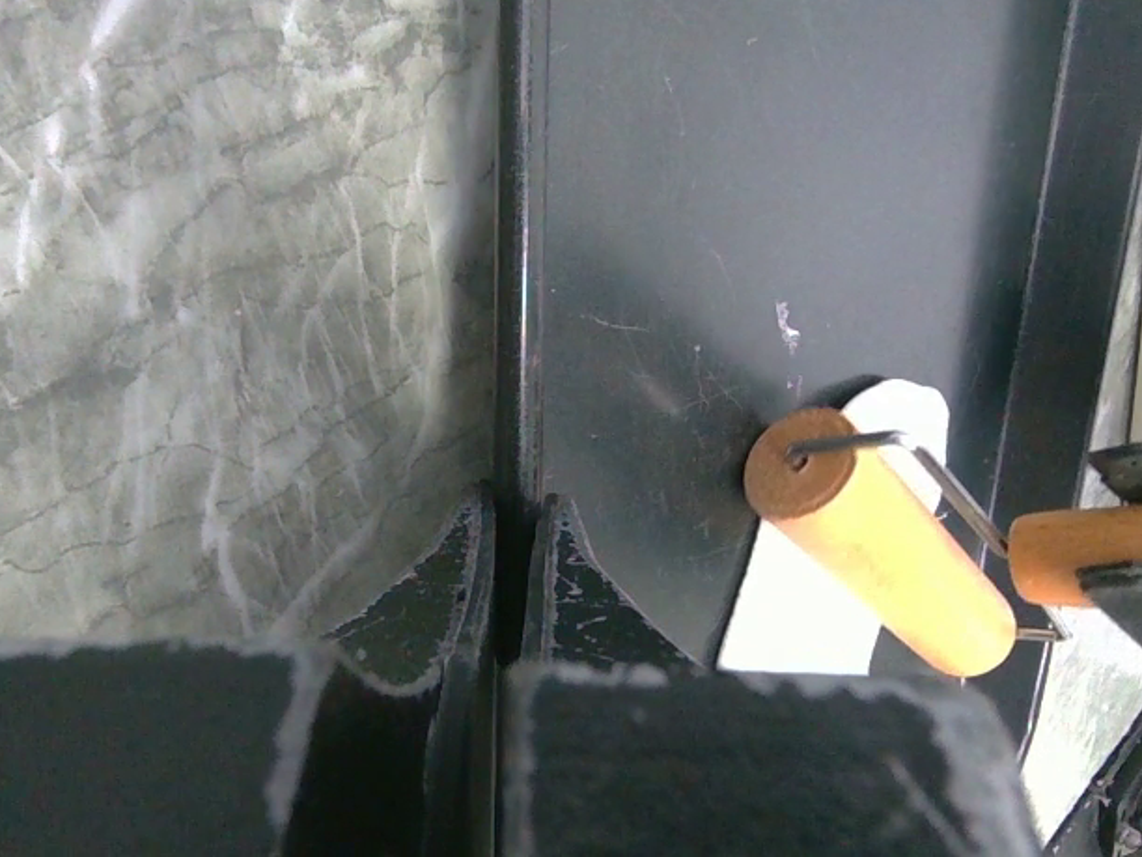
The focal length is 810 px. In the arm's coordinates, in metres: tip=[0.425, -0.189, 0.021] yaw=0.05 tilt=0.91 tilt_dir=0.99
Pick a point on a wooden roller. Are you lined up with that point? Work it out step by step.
Wooden roller: pixel (835, 497)
Where the gripper would land if lowered vertically: (499, 495)
Gap right in the image ≈ 0.072 m
Gap up in the image ≈ -0.007 m
Image right, in the arm's axes = (cos(yaw), sin(yaw)) = (cos(0.05), sin(0.05)) = (0.999, 0.050)
Image up, in the arm's axes = (-sin(yaw), cos(yaw)) = (-0.050, 0.999)
Move = gap right × image right + gap up × image up = 0.072 × (0.999, 0.050) + (-0.007) × (-0.050, 0.999) = (0.072, -0.003) m
Target = tip + move = (0.425, -0.189) + (0.072, -0.003) = (0.497, -0.192) m
Distance to move = √(0.072² + (-0.003)²) = 0.072 m
Lined up (within 0.02 m)? 0.072 ≥ 0.02, so no
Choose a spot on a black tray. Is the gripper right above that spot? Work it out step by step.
Black tray: pixel (840, 139)
Where the gripper would land if lowered vertically: (499, 495)
Gap right in the image ≈ 0.096 m
Gap up in the image ≈ 0.074 m
Image right, in the arm's axes = (cos(yaw), sin(yaw)) = (cos(0.05), sin(0.05)) = (0.999, 0.050)
Image up, in the arm's axes = (-sin(yaw), cos(yaw)) = (-0.050, 0.999)
Move = gap right × image right + gap up × image up = 0.096 × (0.999, 0.050) + 0.074 × (-0.050, 0.999) = (0.092, 0.079) m
Target = tip + move = (0.425, -0.189) + (0.092, 0.079) = (0.517, -0.110) m
Distance to move = √(0.092² + 0.079²) = 0.121 m
Lined up (within 0.02 m)? 0.121 ≥ 0.02, so no
